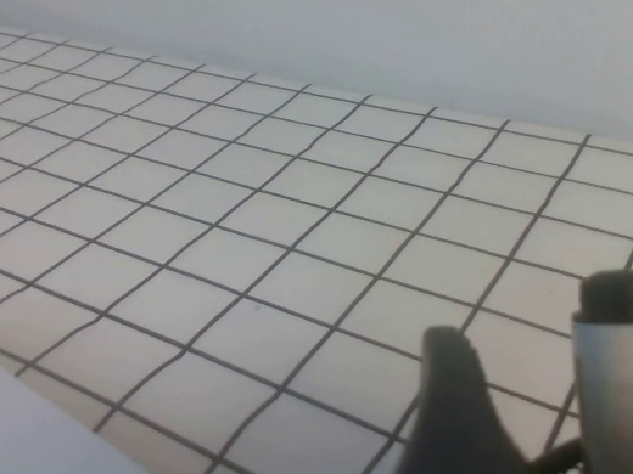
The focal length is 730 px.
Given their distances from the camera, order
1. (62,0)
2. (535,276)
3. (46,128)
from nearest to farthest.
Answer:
(535,276) → (46,128) → (62,0)

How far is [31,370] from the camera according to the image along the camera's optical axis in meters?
0.312

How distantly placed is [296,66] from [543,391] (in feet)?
1.078

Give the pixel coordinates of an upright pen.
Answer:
(626, 388)

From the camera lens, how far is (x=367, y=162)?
447 millimetres

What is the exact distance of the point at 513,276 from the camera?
0.350 metres

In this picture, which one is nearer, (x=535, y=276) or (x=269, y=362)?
(x=269, y=362)

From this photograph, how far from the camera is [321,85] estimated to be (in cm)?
53.8

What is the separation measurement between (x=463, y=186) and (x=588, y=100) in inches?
3.70

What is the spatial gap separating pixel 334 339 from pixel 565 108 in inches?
9.04

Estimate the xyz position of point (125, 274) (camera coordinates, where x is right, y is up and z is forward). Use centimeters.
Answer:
(-9.5, -1.9, 36.7)

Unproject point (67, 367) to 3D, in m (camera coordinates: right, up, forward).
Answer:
(-0.105, -0.055, 0.312)

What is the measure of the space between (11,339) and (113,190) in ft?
0.440

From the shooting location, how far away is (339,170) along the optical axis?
1.446ft

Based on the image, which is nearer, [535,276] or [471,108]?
[535,276]

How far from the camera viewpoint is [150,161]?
1.540 ft

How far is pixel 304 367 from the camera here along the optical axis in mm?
303

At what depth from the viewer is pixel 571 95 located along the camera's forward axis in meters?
0.440
